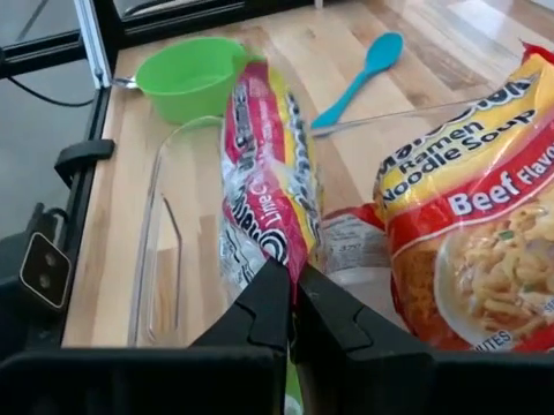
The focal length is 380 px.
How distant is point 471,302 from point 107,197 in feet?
1.009

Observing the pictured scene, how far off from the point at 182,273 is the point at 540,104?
227mm

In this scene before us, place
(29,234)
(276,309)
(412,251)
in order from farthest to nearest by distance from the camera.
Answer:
(29,234) > (412,251) > (276,309)

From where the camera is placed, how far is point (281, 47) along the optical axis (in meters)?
0.489

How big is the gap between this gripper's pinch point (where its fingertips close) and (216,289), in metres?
0.161

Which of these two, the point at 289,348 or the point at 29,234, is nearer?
the point at 289,348

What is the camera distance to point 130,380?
0.034 meters

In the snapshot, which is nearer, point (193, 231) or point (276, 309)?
point (276, 309)

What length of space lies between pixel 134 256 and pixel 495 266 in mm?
245

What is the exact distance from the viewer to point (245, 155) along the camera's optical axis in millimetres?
124

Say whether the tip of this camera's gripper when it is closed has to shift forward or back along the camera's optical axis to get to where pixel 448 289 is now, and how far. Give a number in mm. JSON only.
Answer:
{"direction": "forward", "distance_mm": 22}

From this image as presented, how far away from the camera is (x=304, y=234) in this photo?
0.342ft

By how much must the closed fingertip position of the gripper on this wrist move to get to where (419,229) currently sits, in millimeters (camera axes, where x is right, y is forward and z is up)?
(51, 39, 10)

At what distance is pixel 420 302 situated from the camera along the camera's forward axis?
0.142m

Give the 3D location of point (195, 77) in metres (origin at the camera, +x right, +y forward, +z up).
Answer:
(-0.099, 0.449, 0.157)

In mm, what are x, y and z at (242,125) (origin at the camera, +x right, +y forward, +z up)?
(-12, 133, 29)

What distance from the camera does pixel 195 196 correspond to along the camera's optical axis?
324 mm

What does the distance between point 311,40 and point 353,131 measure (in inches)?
7.84

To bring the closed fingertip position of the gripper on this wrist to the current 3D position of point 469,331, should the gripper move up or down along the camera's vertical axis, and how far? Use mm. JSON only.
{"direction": "down", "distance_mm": 22}

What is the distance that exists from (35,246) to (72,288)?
0.048 metres

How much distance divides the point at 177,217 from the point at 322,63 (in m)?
0.264

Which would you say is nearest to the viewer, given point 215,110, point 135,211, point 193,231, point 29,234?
point 29,234

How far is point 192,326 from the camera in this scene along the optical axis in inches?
9.56

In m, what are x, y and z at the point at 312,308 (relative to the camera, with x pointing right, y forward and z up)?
(0.007, 0.075, -0.020)

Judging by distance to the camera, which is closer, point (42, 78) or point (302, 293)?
point (302, 293)

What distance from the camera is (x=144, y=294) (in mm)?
263

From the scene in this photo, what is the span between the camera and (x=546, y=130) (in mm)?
149
